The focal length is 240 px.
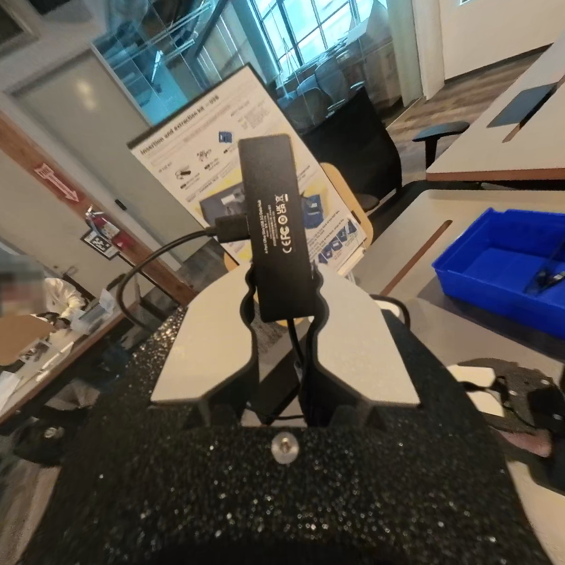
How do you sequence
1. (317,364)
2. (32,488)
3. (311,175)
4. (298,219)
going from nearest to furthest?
(317,364) < (298,219) < (311,175) < (32,488)

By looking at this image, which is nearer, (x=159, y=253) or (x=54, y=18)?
(x=159, y=253)

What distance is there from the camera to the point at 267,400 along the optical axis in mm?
620

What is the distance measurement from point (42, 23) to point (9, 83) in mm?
659

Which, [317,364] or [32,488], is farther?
[32,488]

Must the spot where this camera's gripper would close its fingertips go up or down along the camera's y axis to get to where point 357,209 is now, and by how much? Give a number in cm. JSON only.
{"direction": "up", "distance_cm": 16.9}

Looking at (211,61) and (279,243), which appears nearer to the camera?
(279,243)

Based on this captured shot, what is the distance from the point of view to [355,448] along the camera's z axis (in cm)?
4.9

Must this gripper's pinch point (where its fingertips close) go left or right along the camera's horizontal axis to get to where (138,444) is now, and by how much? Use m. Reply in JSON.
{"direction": "left", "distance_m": 0.033}

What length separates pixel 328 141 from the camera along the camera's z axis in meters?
1.209

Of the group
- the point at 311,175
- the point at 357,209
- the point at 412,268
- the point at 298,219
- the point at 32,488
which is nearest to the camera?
the point at 298,219

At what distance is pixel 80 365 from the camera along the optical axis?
1.476 metres

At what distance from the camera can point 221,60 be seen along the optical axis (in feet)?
15.010

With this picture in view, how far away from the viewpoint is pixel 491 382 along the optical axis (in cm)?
32.5

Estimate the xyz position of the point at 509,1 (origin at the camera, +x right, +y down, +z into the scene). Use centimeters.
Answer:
(243.4, -301.8, 254.2)

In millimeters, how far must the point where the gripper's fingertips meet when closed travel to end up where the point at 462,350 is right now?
518

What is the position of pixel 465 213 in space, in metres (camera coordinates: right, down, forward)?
(0.551, -0.209, 0.714)

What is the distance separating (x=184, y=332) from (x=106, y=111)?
393.1 centimetres

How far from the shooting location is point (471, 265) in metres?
0.588

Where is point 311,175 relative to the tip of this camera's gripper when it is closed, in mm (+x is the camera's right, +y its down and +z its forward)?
(62, -225, 375)

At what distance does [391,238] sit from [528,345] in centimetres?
45.8

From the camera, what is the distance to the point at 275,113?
482 mm

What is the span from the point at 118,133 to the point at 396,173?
3.284m

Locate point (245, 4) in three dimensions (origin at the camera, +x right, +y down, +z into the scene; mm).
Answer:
(-678, -5147, 4390)

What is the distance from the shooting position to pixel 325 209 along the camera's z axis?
21.28 inches

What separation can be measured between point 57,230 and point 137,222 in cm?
85.0

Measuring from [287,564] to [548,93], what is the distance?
54.24 inches
